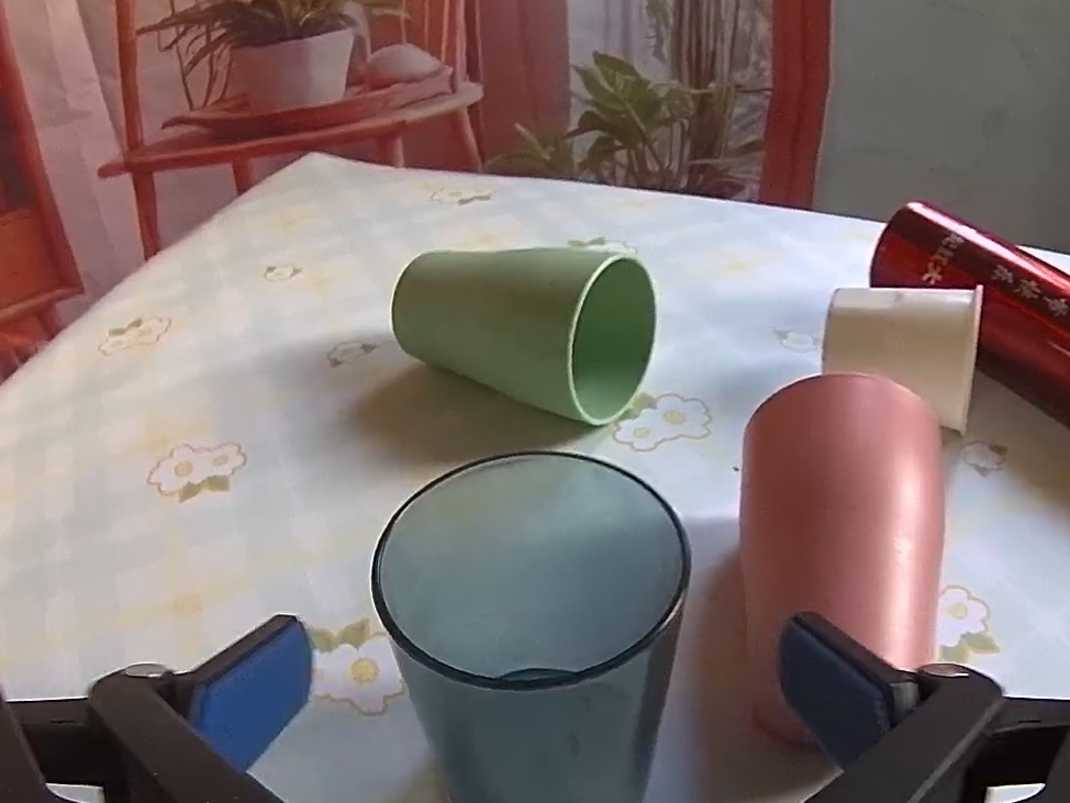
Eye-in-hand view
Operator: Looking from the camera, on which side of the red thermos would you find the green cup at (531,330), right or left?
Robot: Left.
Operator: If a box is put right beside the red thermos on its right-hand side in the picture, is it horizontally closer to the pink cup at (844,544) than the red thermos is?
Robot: No.
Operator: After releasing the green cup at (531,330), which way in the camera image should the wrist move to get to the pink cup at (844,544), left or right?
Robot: Right.
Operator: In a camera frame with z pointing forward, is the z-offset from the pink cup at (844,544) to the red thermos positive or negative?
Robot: Positive.
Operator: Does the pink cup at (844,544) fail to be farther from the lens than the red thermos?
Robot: Yes.
